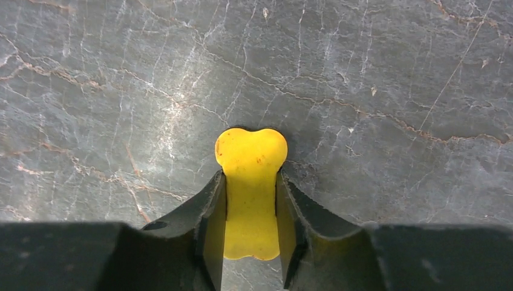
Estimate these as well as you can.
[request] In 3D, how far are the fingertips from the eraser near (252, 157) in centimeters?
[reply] 2 centimetres
